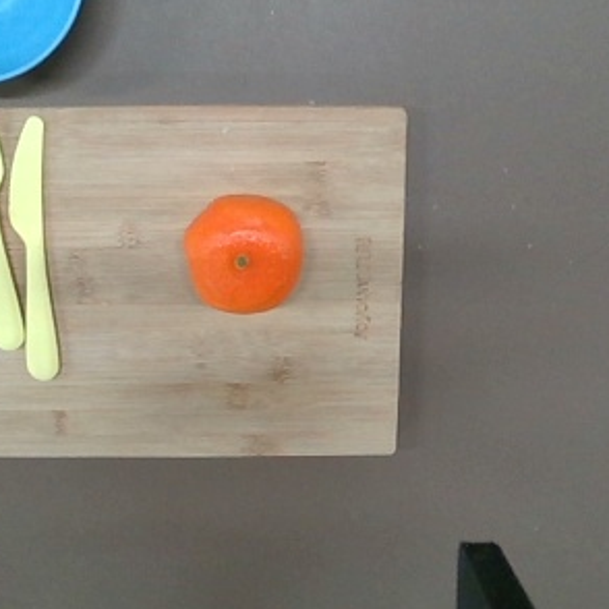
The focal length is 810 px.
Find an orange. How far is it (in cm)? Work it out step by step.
Position in the image: (247, 243)
Edges: (185, 254), (303, 254)
Size in the image = 303 - 185 = 118 px
Actual size ≈ 7.0 cm
Depth = focal length · actual size / size in the image = 810 · 7.0 / 118 = 48.1 cm
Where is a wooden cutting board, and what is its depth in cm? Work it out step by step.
Position in the image: (168, 373)
Edges: (154, 108), (154, 454)
Size in the image = 454 - 108 = 346 px
Actual size ≈ 23.4 cm
Depth = focal length · actual size / size in the image = 810 · 23.4 / 346 = 54.8 cm
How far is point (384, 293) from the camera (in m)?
0.532
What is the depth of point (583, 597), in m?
0.591
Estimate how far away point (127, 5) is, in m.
0.503
